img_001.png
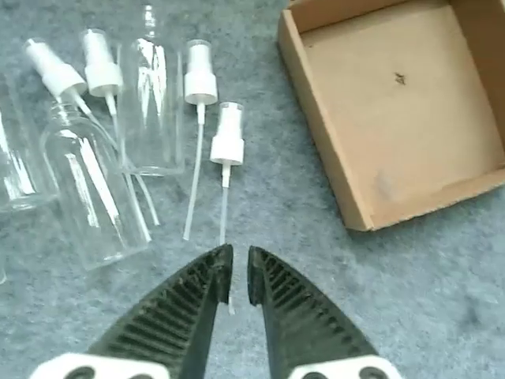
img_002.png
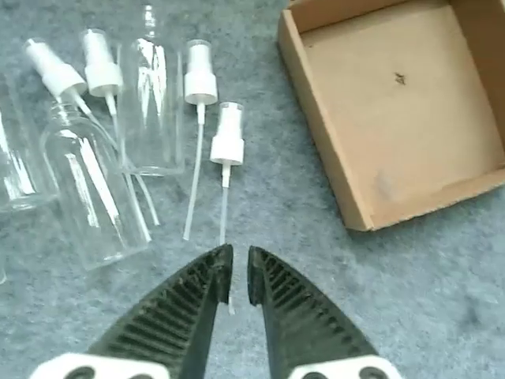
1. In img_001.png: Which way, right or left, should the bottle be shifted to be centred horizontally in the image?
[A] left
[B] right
[B]
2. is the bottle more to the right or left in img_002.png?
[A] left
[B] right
[A]
